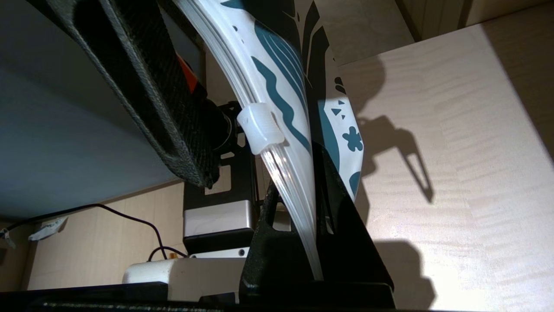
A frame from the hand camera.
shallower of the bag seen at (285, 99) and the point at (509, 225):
The bag seen at (285, 99)
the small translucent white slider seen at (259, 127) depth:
66 mm
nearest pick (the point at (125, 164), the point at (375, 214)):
The point at (375, 214)
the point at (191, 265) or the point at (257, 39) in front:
The point at (257, 39)
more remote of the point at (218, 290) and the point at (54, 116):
The point at (54, 116)
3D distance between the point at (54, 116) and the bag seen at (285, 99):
1080 mm
